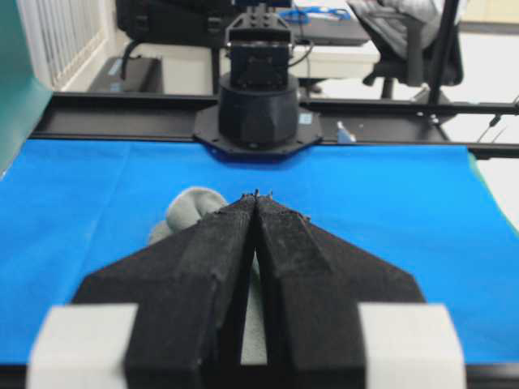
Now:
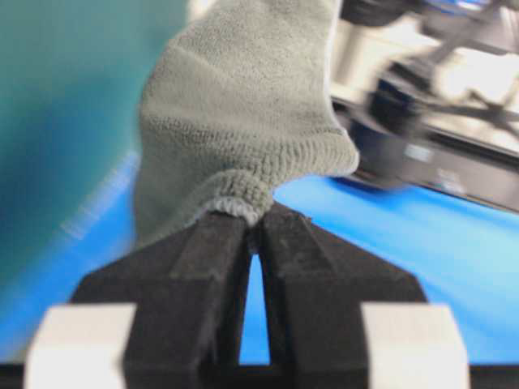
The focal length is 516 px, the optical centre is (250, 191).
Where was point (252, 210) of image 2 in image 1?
moved
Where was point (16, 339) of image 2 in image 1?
out of view
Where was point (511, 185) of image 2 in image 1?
[404, 123]
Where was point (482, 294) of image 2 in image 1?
[411, 211]
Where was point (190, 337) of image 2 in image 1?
on the gripper
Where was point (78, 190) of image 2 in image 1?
out of view
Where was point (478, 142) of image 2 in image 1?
[360, 97]
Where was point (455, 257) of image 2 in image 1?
[372, 190]
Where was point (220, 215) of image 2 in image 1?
moved
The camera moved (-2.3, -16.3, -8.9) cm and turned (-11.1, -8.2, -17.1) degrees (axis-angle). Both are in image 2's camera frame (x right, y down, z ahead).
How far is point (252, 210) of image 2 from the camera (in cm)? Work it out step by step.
In image 1: it moved, so can't triangulate
Depth by eye ≈ 13.1 cm
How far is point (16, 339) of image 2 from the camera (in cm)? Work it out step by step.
In image 1: out of view, so can't triangulate
Depth by eye ≈ 56.3 cm
